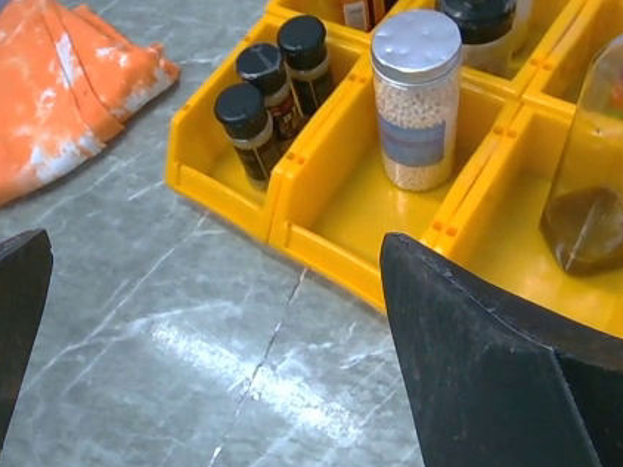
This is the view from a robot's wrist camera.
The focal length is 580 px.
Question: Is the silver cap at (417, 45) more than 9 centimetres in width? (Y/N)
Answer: N

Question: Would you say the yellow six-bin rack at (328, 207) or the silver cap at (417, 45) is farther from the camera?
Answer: yellow six-bin rack

